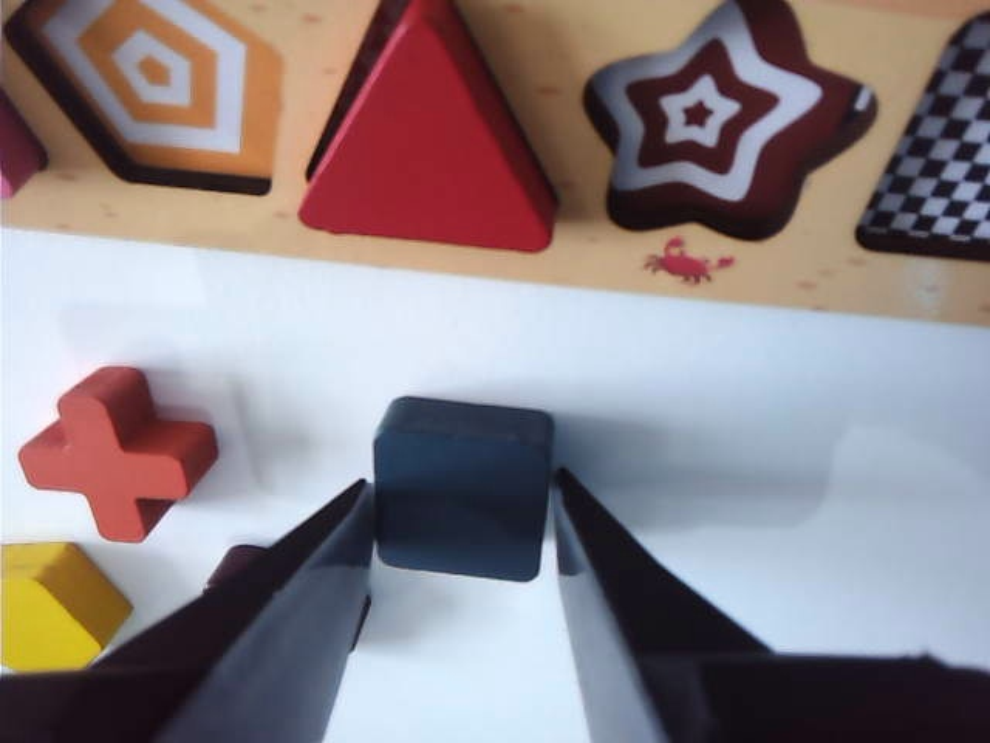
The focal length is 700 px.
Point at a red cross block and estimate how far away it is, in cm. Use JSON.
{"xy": [109, 449], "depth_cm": 13.4}
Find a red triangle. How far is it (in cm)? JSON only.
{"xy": [427, 158], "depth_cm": 9.1}
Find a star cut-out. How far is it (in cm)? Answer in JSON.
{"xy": [727, 174], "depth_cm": 10.1}
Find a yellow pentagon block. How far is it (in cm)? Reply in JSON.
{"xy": [64, 610], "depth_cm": 15.8}
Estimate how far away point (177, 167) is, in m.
0.110
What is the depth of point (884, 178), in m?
0.098
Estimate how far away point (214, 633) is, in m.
0.064
